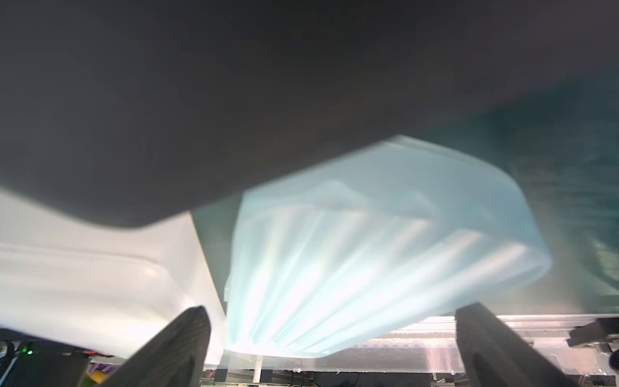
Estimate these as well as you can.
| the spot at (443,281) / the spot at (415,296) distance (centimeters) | 1.6 |
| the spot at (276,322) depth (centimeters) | 14.1 |
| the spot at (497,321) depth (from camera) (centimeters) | 7.9 |
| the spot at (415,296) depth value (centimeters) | 10.1 |
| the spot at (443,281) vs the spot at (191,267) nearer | spot at (443,281) |
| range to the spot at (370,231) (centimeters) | 7.3 |
